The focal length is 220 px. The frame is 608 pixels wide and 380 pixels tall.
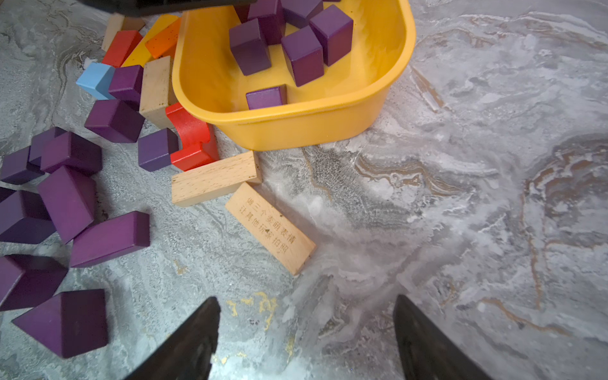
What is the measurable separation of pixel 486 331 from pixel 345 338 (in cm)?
8.6

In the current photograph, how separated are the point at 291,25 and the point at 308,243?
0.223m

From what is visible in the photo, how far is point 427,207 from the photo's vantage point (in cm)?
16.2

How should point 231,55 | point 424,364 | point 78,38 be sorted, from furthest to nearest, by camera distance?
point 78,38 → point 231,55 → point 424,364

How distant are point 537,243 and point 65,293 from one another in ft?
1.072

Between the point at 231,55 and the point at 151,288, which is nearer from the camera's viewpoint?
the point at 151,288

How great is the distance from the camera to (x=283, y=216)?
0.161 m

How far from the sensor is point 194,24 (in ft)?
0.573

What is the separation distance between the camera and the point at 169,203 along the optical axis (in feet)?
0.642

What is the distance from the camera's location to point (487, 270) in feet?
0.473

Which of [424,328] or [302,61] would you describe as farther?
[302,61]

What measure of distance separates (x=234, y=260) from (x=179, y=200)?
66mm

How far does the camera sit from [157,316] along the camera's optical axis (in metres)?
0.167

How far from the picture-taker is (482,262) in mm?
146

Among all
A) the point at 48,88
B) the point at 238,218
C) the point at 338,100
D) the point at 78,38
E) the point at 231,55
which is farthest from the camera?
the point at 78,38

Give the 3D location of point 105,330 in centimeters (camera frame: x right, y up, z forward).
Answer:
(-15.4, -10.1, 16.8)

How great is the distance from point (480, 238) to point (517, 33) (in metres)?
0.185

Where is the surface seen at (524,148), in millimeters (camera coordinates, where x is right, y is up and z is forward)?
(167, 29, 164)

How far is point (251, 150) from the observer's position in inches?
7.21

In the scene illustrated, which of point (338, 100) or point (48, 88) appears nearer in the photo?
point (338, 100)

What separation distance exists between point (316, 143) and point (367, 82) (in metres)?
0.075

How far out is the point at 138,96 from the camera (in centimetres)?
21.8

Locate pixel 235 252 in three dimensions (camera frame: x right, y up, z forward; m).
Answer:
(-0.054, -0.046, 0.173)
